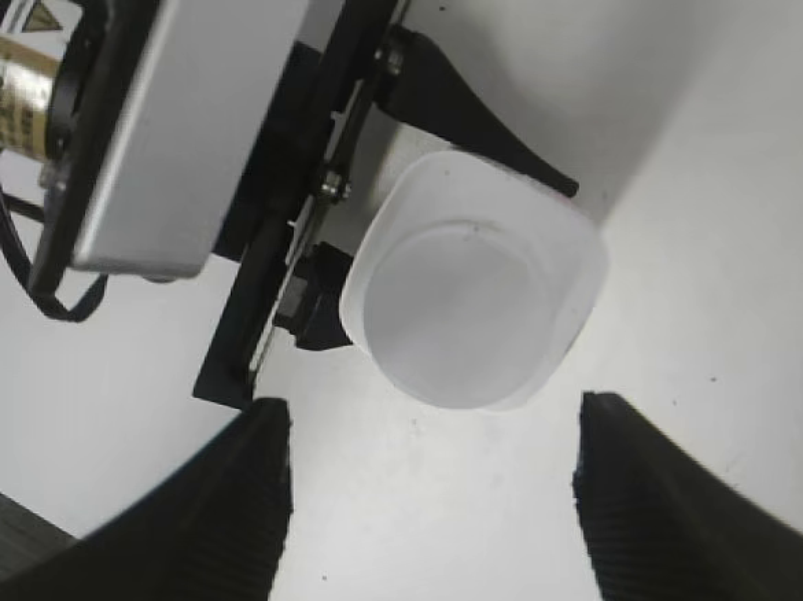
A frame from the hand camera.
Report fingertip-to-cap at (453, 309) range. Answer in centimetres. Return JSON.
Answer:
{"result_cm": 2.6}
